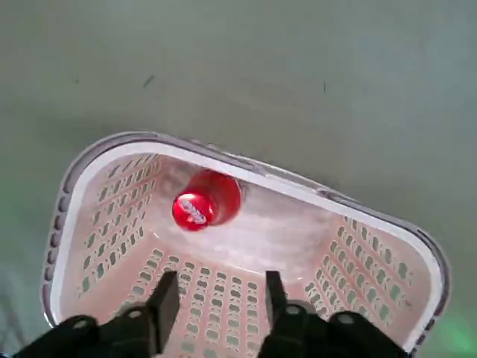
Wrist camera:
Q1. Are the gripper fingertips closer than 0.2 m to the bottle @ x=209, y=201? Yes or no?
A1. yes

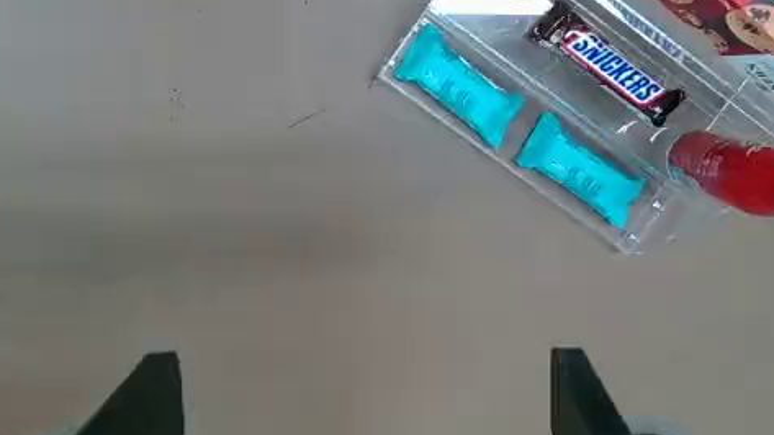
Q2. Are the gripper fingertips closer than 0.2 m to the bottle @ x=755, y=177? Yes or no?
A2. no

